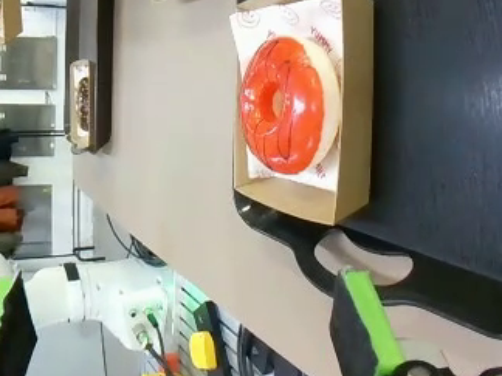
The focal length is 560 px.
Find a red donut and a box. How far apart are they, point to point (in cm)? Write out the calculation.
Red donut: pixel (288, 95), depth: about 36.3 cm
Box: pixel (324, 206), depth: about 33.0 cm
Offset in the image plane: about 7.1 cm
Depth offset = 36.3 - 33.0 = 3.3 cm
Straight-line distance = sqrt(offset in the image plane^2 + depth offset^2) = sqrt(7.1^2 + 3.3^2) = 7.8 cm
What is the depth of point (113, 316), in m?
1.03
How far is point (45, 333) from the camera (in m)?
4.47
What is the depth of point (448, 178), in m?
0.27
